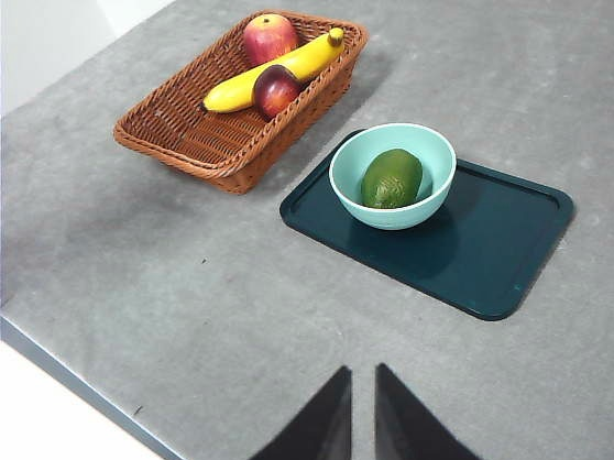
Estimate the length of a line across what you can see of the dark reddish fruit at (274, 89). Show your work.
True span ≈ 5.4 cm
Edges: (257, 107), (291, 74)
Span in pixels = √((291 - 257)² + (107 - 74)²) = 47 px
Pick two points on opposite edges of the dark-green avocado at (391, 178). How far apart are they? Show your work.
True span ≈ 5.8 cm
Edges: (362, 178), (421, 178)
Span in pixels = 421 - 362 = 59 px
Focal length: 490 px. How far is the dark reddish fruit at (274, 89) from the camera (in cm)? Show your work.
Distance = focal length × true span / span in pixels = 490 × 5.4 / 47 = 56.3 cm
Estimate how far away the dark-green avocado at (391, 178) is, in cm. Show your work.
Distance = focal length × true span / span in pixels = 490 × 5.8 / 59 = 48.2 cm
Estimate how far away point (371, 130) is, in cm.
50.2
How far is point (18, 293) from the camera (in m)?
0.521
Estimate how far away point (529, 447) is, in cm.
35.6
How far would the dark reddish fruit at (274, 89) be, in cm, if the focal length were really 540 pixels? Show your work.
Distance = focal length × true span / span in pixels = 540 × 5.4 / 47 = 62.0 cm
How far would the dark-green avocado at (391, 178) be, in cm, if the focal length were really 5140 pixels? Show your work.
Distance = focal length × true span / span in pixels = 5140 × 5.8 / 59 = 505.3 cm
